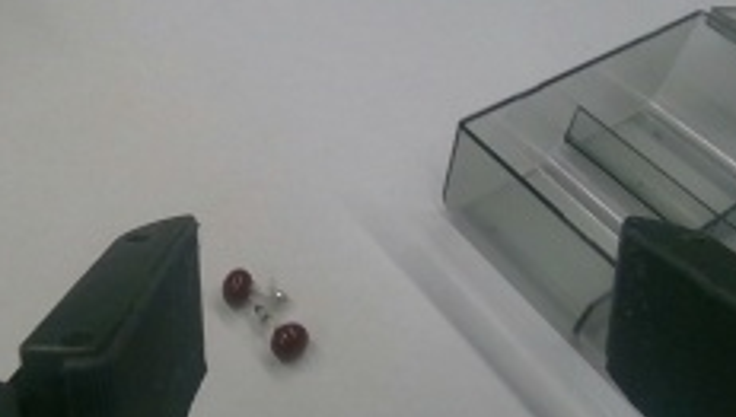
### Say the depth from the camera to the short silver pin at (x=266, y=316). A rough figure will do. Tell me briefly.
Close to 8 inches.

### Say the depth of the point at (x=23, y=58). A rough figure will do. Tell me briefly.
Close to 11 inches.

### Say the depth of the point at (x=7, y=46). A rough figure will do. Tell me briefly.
Close to 11 inches.

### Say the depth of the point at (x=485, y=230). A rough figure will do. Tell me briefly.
Close to 9 inches.

